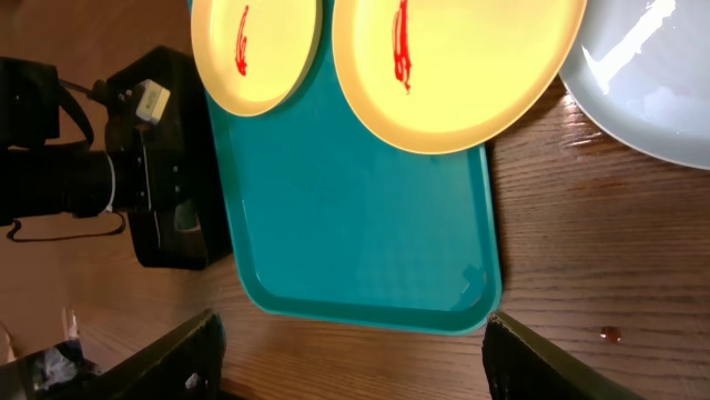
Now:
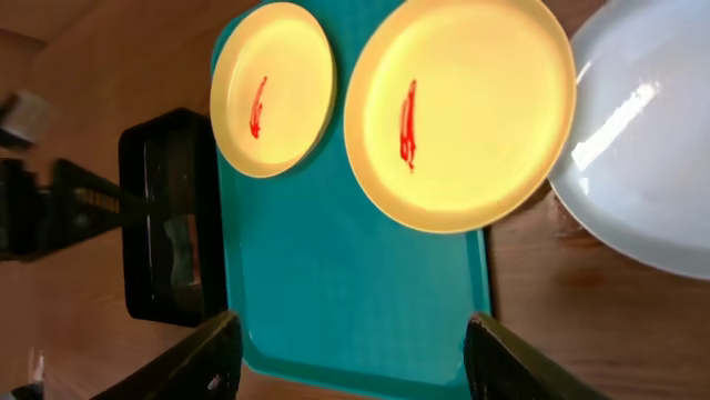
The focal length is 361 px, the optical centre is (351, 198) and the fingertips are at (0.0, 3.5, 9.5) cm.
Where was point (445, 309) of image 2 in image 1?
[449, 236]
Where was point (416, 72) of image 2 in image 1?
out of view
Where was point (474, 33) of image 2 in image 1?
out of view
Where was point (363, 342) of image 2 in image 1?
[368, 276]
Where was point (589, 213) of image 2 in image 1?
[610, 116]
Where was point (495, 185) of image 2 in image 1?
[499, 95]
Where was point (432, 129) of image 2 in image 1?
[427, 42]
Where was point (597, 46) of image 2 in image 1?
out of view
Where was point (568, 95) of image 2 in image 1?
out of view
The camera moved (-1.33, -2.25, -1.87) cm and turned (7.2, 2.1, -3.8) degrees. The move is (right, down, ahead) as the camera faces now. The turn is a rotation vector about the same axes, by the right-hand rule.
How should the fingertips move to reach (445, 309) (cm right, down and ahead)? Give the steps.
Match in image 1: (449, 236)
Lens distortion: small
With the camera's turn undone = (449, 236) rotated by (-7.2, -2.1, 3.8) degrees = (433, 288)
Disparity in y = 288 − 309 = -21 px
Pixels from centre = 288 − 198 = 90 px
Depth = (focal length × move down − pixels from centre × move ahead) / disparity = (361 × (-2.25) − 90 × (-1.87)) / (-21) = (-812.25 − (-168.3)) / (-21) = -643.95 / (-21) = 30.7 cm
Right of the camera = (x − centre x) × depth / focal length = (445 − 351) × 30.7 / 361 = 8.0 cm
Down from the camera = (y − centre y) × depth / focal length = (309 − 198) × 30.7 / 361 = 9.4 cm
Offset = (right, down, depth) − fingertips = (8.0, 9.4, 30.7) − (0.0, 3.5, 9.5) = (8.0, 5.9, 21.2) cm
Would closing now pinch that exact spot? no
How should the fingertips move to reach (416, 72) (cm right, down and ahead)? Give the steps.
Match in image 1: out of view, so can't triangulate
Depth by eye ≈ 30.4 cm
Right of the camera = (x − centre x) × depth / focal length = (416 − 351) × 30.4 / 361 = 5.5 cm
Down from the camera = (y − centre y) × depth / focal length = (72 − 198) × 30.4 / 361 = -10.6 cm
Offset = (right, down, depth) − fingertips = (5.5, -10.6, 30.4) − (0.0, 3.5, 9.5) = (5.5, -14.1, 20.9) cm
Would closing now pinch that exact spot? no
